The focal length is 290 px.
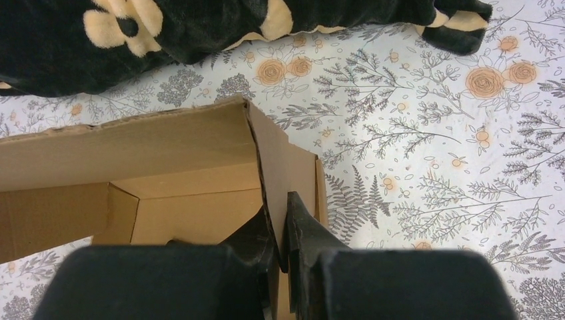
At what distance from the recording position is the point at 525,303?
0.284 meters

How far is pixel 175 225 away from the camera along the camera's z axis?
37.4 centimetres

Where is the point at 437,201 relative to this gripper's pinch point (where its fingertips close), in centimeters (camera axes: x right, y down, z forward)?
(17.1, 2.4, 17.1)

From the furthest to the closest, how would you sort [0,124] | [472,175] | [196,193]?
[0,124] > [196,193] > [472,175]

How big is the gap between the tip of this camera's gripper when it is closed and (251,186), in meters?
0.211

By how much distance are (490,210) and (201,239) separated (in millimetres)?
336

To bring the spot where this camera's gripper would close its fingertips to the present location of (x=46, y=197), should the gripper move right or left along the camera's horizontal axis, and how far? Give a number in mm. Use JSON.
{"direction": "left", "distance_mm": 219}

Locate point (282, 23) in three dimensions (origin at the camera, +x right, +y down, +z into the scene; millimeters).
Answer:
(-3, -153, 313)

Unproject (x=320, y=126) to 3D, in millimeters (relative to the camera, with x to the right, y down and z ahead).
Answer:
(45, -47, 365)

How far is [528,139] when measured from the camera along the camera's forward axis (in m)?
0.313

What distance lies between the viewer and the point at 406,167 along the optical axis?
0.334 m

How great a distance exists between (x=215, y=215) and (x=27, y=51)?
288 millimetres

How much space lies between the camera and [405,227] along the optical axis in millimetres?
321

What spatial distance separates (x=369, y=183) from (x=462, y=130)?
0.400 ft

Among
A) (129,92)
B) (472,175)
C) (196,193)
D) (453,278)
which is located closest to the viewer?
(453,278)

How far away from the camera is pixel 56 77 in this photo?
14.68 inches

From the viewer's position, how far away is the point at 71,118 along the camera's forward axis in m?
0.453

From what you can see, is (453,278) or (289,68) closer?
(453,278)

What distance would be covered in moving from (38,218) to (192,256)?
0.310m

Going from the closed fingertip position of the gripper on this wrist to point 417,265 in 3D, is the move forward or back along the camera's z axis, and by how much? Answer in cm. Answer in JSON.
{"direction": "back", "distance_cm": 11.7}

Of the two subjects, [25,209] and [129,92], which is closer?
[25,209]

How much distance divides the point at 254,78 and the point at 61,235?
285 millimetres

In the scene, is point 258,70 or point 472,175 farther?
point 258,70

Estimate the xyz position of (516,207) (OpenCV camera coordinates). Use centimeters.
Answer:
(24.5, 4.7, 30.2)

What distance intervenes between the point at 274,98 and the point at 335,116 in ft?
0.279

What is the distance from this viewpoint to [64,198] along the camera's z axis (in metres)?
0.281

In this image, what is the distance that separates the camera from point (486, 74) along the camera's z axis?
13.21 inches
